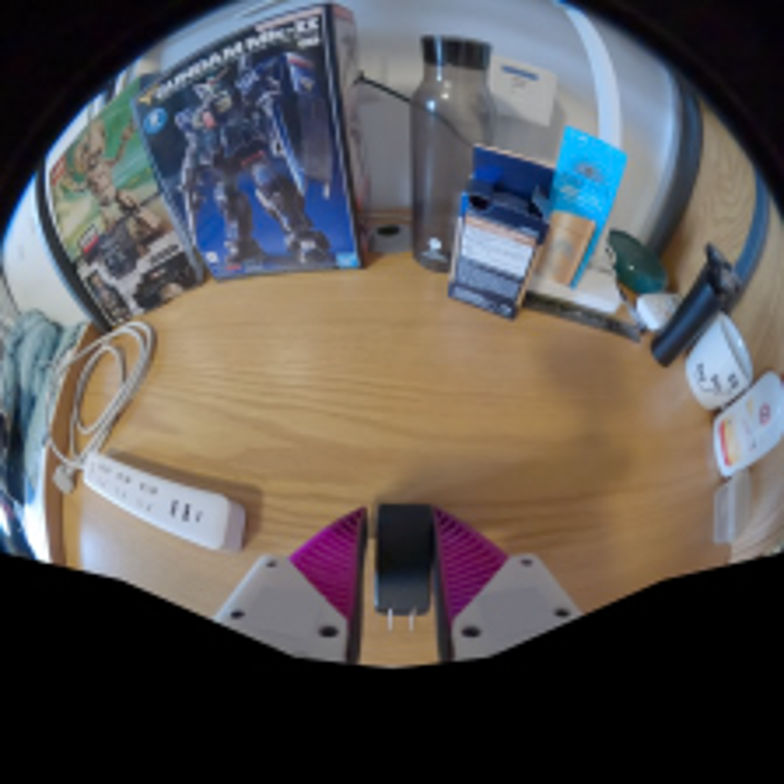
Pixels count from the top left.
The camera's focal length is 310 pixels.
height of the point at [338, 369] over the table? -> 0.0 cm.
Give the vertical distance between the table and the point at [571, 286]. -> 2.5 cm.
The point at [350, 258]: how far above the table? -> 1.9 cm.
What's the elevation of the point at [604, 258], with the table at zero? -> 4.0 cm.
